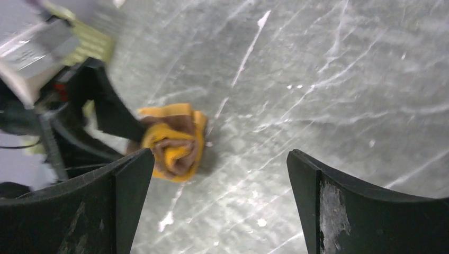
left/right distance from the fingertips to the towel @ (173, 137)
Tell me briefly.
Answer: From here, 54 mm left.
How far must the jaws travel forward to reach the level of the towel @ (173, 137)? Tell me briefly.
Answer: Close to 69 mm.
